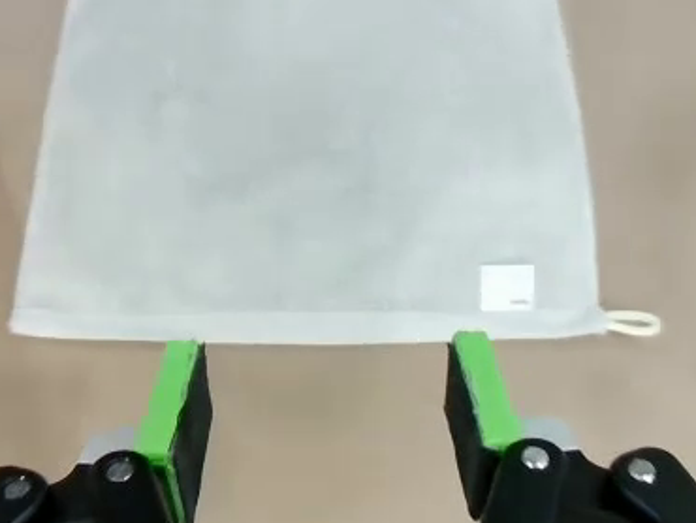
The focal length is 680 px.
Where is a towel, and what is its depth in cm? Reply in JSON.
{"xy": [313, 100], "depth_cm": 43.6}
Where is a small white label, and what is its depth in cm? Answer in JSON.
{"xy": [508, 285], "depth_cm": 38.9}
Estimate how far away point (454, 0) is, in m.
0.463
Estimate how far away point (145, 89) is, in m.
0.443
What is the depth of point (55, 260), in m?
0.402
